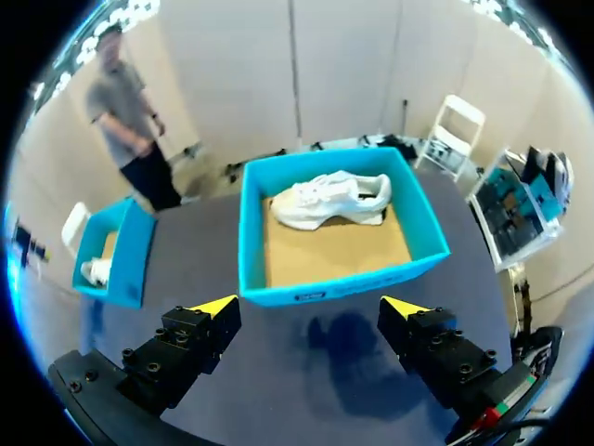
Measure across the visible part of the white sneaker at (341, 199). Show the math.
Real span ≈ 28.0 cm
Edge pixels: (270, 205), (391, 195)
Span in the image = √((391 − 270)² + (205 − 195)²) = 121 px
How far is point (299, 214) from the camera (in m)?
0.440
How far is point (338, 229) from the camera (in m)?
0.481
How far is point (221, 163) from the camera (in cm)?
159.0
